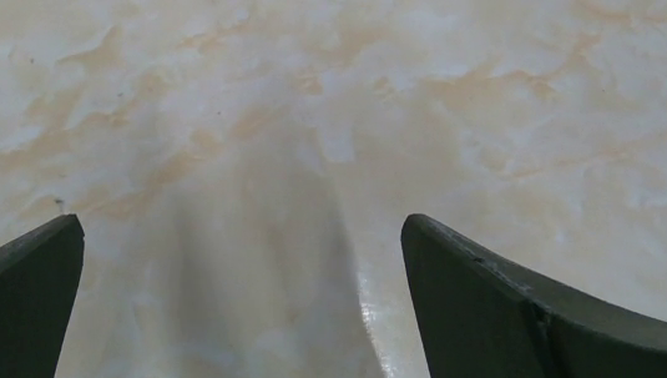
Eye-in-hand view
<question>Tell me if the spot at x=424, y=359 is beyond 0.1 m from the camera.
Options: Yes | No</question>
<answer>Yes</answer>
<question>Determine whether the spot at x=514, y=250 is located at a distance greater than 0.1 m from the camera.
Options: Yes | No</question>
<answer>Yes</answer>
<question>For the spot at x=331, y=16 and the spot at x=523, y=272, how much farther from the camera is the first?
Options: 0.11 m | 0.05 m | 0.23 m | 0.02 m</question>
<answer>0.11 m</answer>
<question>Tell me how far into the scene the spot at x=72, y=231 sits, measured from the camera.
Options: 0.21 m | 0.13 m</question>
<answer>0.13 m</answer>
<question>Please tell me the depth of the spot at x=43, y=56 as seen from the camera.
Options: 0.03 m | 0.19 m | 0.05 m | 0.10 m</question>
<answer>0.19 m</answer>
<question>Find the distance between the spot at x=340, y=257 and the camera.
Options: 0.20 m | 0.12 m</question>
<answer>0.20 m</answer>
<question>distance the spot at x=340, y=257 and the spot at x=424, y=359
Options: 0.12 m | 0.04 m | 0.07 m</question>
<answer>0.04 m</answer>
